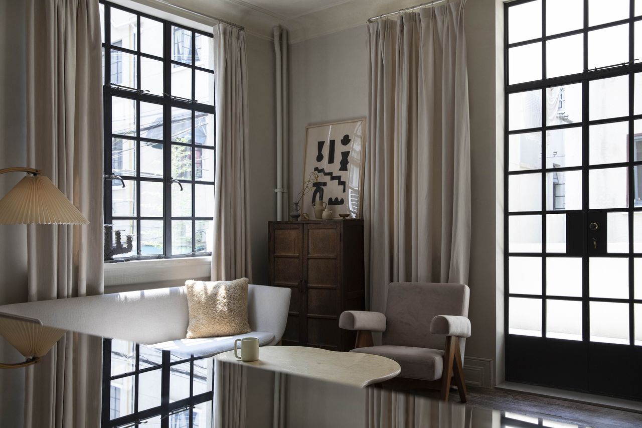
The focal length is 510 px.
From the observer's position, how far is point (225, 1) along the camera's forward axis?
16.5 ft

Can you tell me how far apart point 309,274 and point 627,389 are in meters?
2.68

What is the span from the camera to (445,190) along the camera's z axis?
4344mm

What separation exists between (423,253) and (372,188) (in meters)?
0.83

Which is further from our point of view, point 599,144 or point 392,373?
point 599,144

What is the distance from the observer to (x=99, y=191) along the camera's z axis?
3.96 meters

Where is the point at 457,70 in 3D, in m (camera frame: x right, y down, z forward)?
(1.16, -1.22, 4.33)

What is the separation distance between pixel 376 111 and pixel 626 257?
2.40 meters

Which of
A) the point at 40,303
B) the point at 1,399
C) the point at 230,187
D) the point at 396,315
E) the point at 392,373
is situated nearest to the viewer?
the point at 1,399

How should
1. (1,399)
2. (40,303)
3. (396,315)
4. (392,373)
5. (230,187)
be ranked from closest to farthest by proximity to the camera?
(1,399)
(392,373)
(40,303)
(396,315)
(230,187)

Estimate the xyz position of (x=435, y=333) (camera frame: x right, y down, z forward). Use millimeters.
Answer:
(790, 823, 3504)

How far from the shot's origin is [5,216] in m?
2.69

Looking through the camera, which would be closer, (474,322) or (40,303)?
(40,303)

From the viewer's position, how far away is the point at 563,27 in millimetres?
4199

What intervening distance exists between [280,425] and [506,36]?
181 inches

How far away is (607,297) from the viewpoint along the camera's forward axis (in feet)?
12.8

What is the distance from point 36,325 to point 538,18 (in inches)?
175

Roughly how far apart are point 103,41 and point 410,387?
12.3 feet

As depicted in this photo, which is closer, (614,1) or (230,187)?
(614,1)

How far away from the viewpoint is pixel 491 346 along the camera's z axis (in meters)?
4.24

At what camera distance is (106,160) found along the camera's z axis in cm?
429

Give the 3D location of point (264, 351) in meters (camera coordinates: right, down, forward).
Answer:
(-0.34, 0.83, 3.06)

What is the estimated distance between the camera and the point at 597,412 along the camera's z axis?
3.59m
